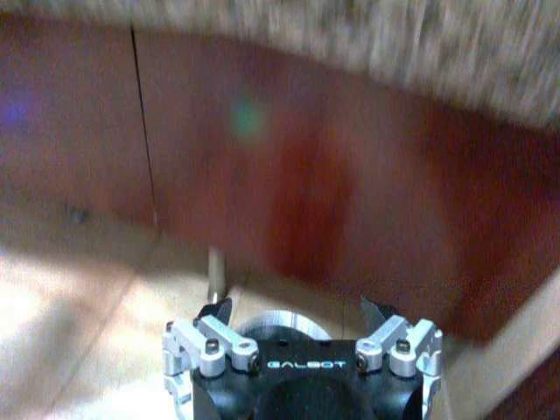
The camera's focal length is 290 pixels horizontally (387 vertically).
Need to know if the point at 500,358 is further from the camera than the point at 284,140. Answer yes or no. Yes
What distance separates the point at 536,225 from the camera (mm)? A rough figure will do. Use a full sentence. Relative to the camera, the point at 536,225 sits at a depth of 469 millimeters.
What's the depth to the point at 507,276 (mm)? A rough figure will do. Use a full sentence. The scene depth at the point at 507,276 is 526 millimeters.
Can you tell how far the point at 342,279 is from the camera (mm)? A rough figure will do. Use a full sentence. The camera is separated from the point at 342,279 by 610 millimeters.
